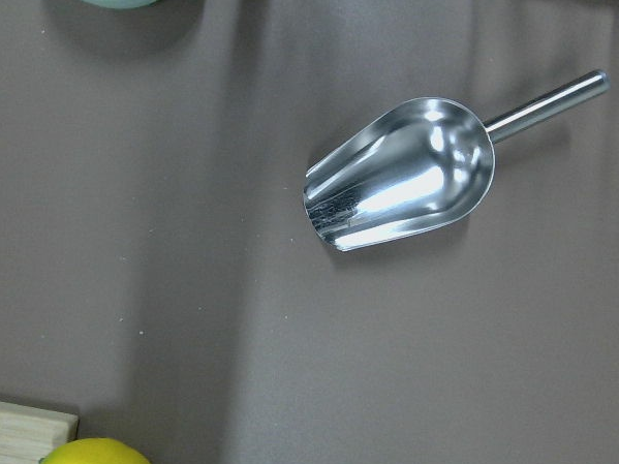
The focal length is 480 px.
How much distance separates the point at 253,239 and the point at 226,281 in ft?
0.135

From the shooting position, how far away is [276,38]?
1.310ft

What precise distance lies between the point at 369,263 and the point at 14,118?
317 mm

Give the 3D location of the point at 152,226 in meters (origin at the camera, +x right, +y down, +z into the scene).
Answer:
(-0.129, -0.004, 0.394)

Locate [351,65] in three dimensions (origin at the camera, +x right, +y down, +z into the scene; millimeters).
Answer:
(35, -139, 399)

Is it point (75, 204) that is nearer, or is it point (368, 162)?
point (368, 162)

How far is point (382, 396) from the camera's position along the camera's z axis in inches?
15.40

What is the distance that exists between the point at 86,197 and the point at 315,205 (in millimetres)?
189

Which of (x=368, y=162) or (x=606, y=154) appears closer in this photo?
(x=368, y=162)

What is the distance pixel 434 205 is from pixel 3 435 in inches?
14.89

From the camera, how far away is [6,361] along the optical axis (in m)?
0.390

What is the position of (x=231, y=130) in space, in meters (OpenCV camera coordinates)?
(-0.064, -0.084, 0.397)

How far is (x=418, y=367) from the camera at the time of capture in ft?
1.286

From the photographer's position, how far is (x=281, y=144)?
39.7 centimetres

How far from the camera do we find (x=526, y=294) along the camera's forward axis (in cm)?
39.4

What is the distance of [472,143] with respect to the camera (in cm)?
35.9

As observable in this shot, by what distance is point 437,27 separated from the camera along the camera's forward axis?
1.313 ft

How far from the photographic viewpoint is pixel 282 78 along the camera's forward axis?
398mm

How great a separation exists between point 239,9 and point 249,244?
0.197 meters

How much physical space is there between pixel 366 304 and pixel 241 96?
0.201m
